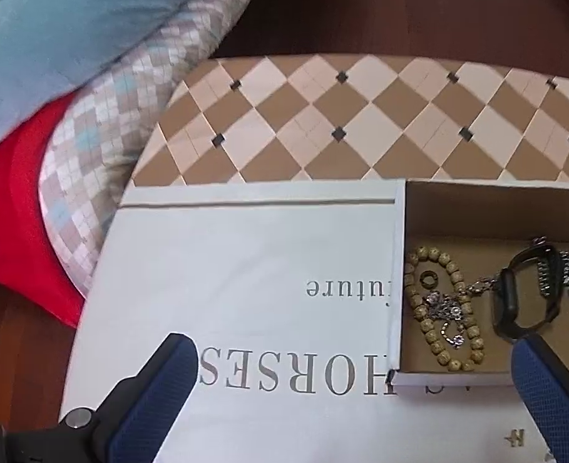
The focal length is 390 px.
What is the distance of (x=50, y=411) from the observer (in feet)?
2.43

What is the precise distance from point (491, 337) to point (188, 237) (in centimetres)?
25.8

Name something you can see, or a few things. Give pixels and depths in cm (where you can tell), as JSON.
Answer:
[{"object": "white printed cloth", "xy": [250, 275], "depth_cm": 30.4}, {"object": "black watch band", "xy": [522, 306]}, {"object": "diamond-patterned table", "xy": [381, 124], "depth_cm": 35.1}, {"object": "blue quilt", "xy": [68, 5], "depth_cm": 36.6}, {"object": "wooden bead bracelet", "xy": [444, 338]}]

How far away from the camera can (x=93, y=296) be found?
12.77 inches

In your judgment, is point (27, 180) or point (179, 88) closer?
point (27, 180)

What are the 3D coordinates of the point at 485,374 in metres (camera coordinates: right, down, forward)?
(0.101, 0.076, 0.170)

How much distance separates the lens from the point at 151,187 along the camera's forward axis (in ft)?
1.21

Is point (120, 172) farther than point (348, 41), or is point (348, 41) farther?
point (348, 41)

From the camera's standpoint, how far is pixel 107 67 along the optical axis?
17.60 inches

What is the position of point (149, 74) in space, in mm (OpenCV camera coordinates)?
(-187, -204, 463)

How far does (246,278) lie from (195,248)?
0.06m

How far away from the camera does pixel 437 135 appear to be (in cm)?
33.2

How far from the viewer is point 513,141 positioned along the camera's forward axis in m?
0.31

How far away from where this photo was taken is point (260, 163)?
0.36 meters

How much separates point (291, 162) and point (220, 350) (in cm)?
17.6

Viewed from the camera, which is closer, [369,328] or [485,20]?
[369,328]

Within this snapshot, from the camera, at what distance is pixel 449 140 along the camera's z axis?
1.072ft

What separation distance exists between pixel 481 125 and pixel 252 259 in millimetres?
250
